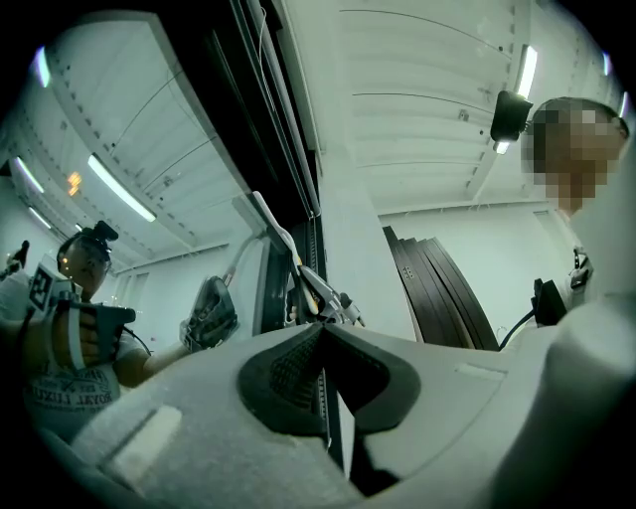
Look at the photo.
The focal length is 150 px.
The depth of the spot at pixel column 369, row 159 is 136 centimeters.
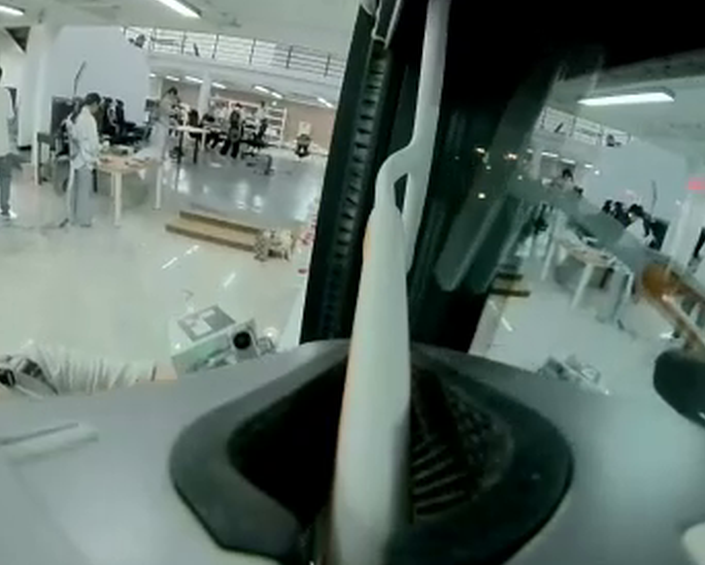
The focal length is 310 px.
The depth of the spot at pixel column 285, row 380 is 9 centimeters.
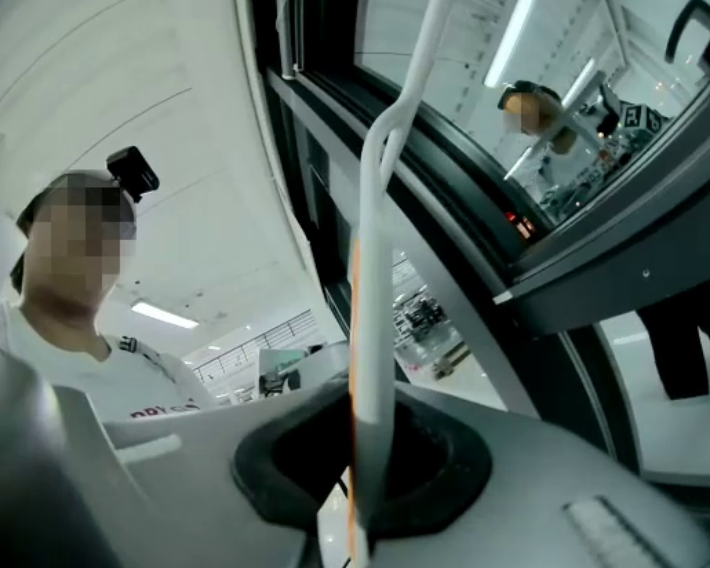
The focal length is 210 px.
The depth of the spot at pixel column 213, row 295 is 288 centimeters.
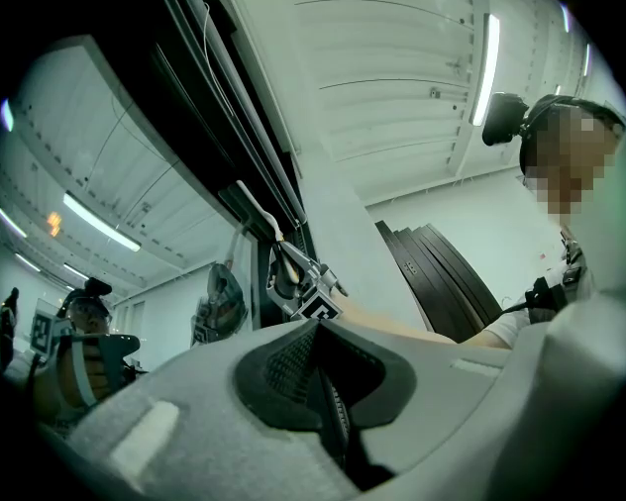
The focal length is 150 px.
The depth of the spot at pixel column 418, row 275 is 46 centimeters.
